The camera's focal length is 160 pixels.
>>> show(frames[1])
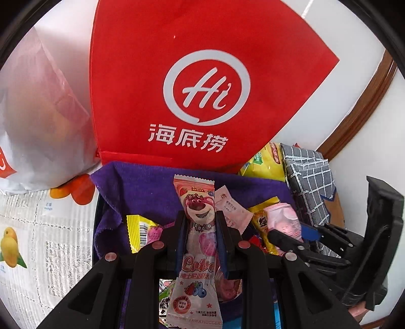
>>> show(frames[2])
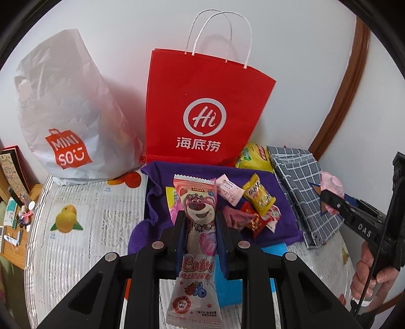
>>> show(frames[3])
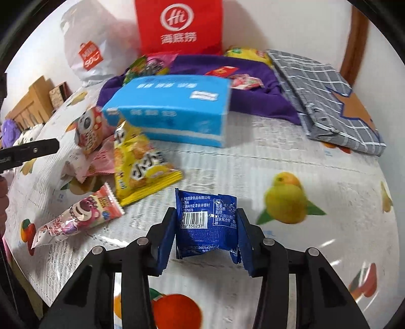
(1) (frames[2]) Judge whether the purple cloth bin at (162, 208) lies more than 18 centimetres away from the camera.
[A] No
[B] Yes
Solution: B
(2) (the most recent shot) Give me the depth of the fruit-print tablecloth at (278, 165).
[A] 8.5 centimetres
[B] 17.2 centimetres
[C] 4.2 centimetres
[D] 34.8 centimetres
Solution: B
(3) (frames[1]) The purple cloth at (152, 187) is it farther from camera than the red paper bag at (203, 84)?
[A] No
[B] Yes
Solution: B
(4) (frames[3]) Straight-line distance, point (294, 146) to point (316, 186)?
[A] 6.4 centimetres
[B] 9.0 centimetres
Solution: A
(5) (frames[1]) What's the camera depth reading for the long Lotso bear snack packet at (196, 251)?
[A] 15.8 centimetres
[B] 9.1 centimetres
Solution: B
